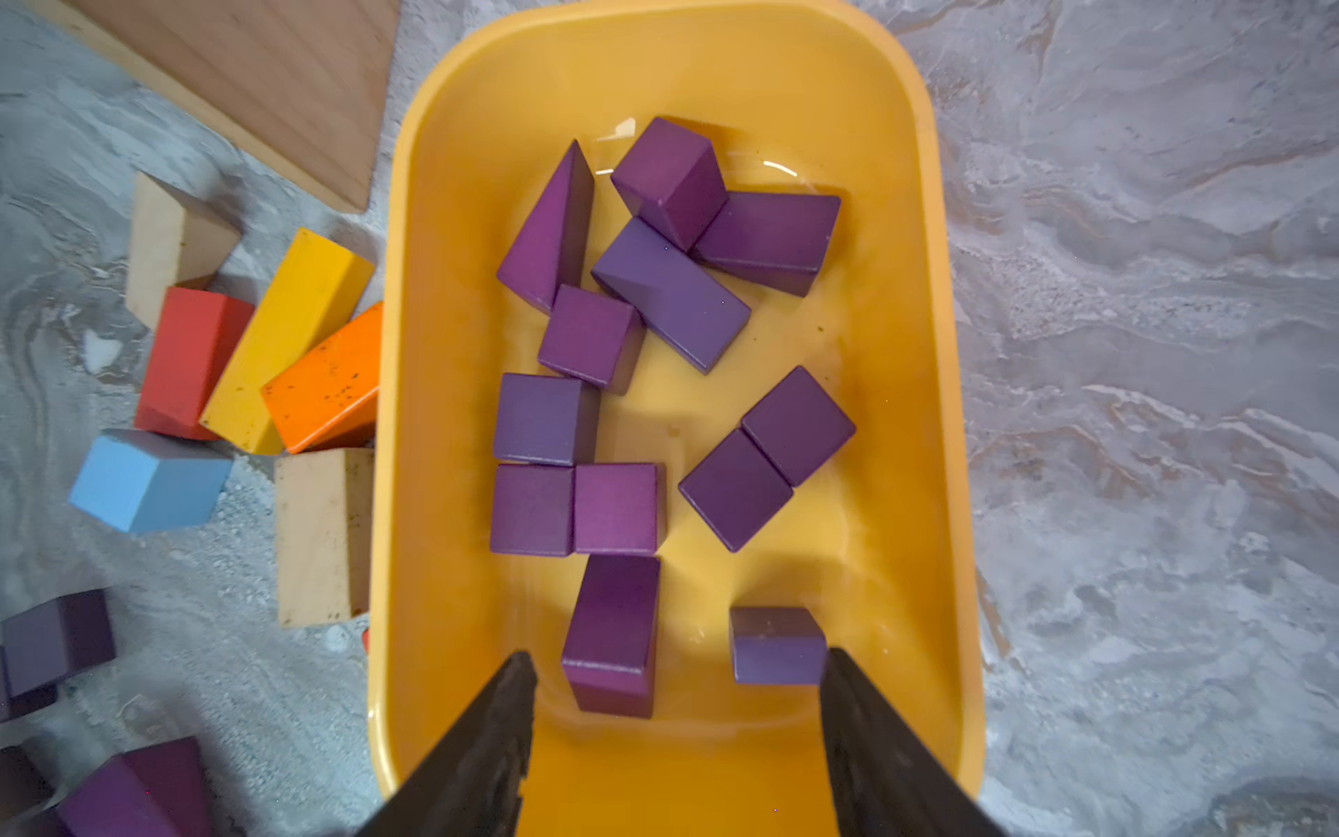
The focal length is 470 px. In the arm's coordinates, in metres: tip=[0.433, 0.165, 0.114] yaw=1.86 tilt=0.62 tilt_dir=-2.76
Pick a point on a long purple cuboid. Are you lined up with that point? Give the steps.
Long purple cuboid: at (644, 271)
Spot straight below the gripper: (688, 585)
Offset right in the image ≈ -0.017 m
Offset up in the image ≈ 0.115 m
Image right, in the arm's axes = (cos(yaw), sin(yaw)) = (cos(1.86), sin(1.86)) = (-0.285, 0.958)
Image up, in the arm's axes = (-sin(yaw), cos(yaw)) = (-0.958, -0.285)
Move = offset right × image right + offset up × image up = -0.017 × (-0.285, 0.958) + 0.115 × (-0.958, -0.285) = (-0.105, -0.049) m
New position = tip + move = (0.433, 0.165) + (-0.105, -0.049) = (0.328, 0.116) m
Length of the move = √((-0.105)² + (-0.049)²) = 0.116 m
Lined up (within 0.02 m)? 0.116 ≥ 0.02, so no
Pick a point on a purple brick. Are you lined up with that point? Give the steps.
Purple brick: at (611, 635)
Spot straight below the gripper: (688, 585)
Offset right in the image ≈ -0.027 m
Offset up in the image ≈ -0.012 m
Image right, in the arm's axes = (cos(yaw), sin(yaw)) = (cos(1.86), sin(1.86)) = (-0.285, 0.958)
Image up, in the arm's axes = (-sin(yaw), cos(yaw)) = (-0.958, -0.285)
Move = offset right × image right + offset up × image up = -0.027 × (-0.285, 0.958) + (-0.012) × (-0.958, -0.285) = (0.019, -0.022) m
New position = tip + move = (0.433, 0.165) + (0.019, -0.022) = (0.452, 0.143) m
Length of the move = √(0.019² + (-0.022)²) = 0.029 m
Lined up (within 0.02 m)? 0.029 ≥ 0.02, so no
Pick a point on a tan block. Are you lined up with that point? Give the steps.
Tan block: at (323, 483)
Spot straight below the gripper: (688, 585)
Offset right in the image ≈ -0.137 m
Offset up in the image ≈ 0.037 m
Image right, in the arm's axes = (cos(yaw), sin(yaw)) = (cos(1.86), sin(1.86)) = (-0.285, 0.958)
Image up, in the arm's axes = (-sin(yaw), cos(yaw)) = (-0.958, -0.285)
Move = offset right × image right + offset up × image up = -0.137 × (-0.285, 0.958) + 0.037 × (-0.958, -0.285) = (0.004, -0.142) m
New position = tip + move = (0.433, 0.165) + (0.004, -0.142) = (0.437, 0.023) m
Length of the move = √(0.004² + (-0.142)²) = 0.142 m
Lined up (within 0.02 m)? 0.142 ≥ 0.02, so no
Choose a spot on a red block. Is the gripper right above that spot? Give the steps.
Red block: at (202, 323)
Spot straight below the gripper: (688, 585)
Offset right in the image ≈ -0.211 m
Offset up in the image ≈ 0.100 m
Image right, in the arm's axes = (cos(yaw), sin(yaw)) = (cos(1.86), sin(1.86)) = (-0.285, 0.958)
Image up, in the arm's axes = (-sin(yaw), cos(yaw)) = (-0.958, -0.285)
Move = offset right × image right + offset up × image up = -0.211 × (-0.285, 0.958) + 0.100 × (-0.958, -0.285) = (-0.036, -0.231) m
New position = tip + move = (0.433, 0.165) + (-0.036, -0.231) = (0.397, -0.066) m
Length of the move = √((-0.036)² + (-0.231)²) = 0.234 m
Lined up (within 0.02 m)? 0.234 ≥ 0.02, so no
